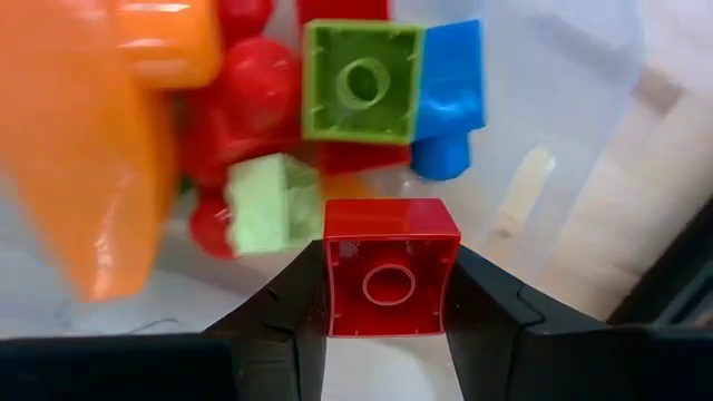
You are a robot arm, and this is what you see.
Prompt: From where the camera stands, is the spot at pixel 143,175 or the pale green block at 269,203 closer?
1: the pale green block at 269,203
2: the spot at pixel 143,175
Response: 2: the spot at pixel 143,175

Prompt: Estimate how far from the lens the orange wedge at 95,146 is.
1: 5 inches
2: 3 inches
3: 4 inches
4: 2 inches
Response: 3: 4 inches

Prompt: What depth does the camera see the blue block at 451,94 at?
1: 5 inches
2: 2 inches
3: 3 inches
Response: 1: 5 inches

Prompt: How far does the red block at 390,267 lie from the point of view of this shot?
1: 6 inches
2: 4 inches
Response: 2: 4 inches

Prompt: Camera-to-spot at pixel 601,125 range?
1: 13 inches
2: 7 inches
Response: 2: 7 inches

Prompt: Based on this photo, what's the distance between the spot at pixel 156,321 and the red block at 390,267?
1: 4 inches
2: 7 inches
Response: 2: 7 inches

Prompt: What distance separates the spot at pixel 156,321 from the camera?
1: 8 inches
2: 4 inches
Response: 1: 8 inches

